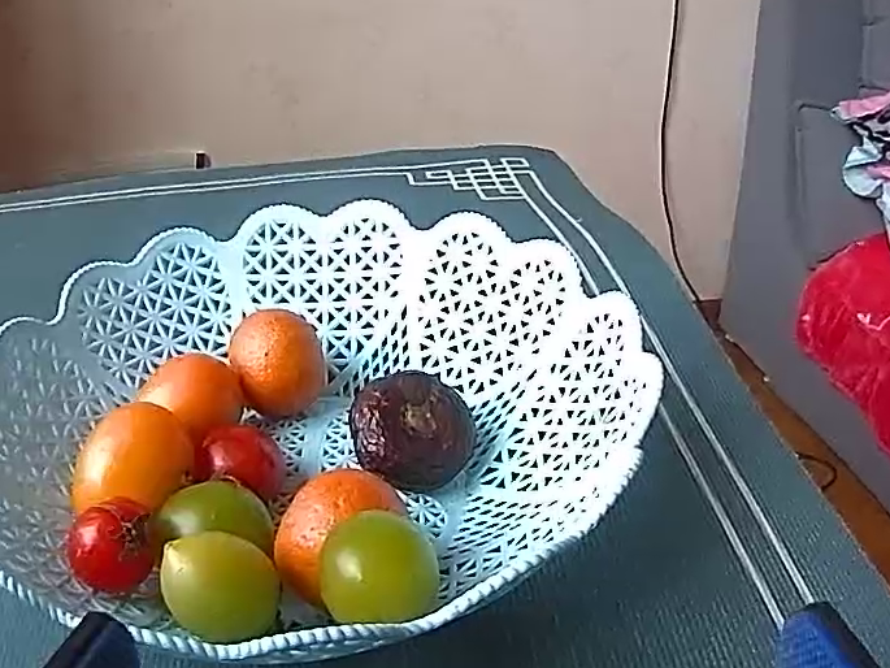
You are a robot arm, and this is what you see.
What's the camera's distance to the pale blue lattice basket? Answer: 27.3 centimeters
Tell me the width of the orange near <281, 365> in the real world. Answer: 3.1 centimeters
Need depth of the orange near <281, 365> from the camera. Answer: 27.4 centimeters
